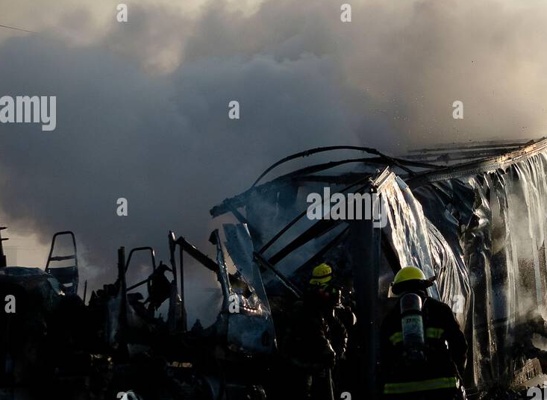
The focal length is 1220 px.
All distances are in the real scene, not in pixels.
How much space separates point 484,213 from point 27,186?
290 inches

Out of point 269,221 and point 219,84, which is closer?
point 269,221

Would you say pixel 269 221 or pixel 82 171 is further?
pixel 82 171

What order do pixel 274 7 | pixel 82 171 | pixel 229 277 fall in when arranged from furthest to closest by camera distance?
pixel 274 7 > pixel 82 171 > pixel 229 277

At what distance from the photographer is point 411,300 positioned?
9.17 m

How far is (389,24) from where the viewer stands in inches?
829

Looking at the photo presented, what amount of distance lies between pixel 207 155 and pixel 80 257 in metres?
2.34

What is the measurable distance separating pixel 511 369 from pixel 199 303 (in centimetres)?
418

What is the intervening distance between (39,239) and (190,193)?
12.0 feet

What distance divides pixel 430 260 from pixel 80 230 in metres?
6.20

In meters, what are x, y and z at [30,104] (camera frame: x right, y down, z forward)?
(-3.63, -1.43, 18.70)

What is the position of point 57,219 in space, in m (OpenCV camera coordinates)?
(-3.22, 0.30, 18.49)

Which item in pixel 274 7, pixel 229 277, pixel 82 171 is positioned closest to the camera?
pixel 229 277

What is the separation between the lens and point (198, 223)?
54.4ft

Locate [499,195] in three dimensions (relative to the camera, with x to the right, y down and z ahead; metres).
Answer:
(2.85, -0.06, 15.34)

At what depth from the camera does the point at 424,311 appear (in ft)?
30.3

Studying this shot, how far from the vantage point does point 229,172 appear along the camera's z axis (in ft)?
55.7

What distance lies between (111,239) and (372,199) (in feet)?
17.7

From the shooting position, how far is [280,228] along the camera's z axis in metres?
14.1

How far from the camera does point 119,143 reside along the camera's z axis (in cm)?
1815

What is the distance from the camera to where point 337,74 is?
774 inches

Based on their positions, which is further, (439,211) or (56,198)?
(56,198)

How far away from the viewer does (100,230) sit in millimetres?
17723
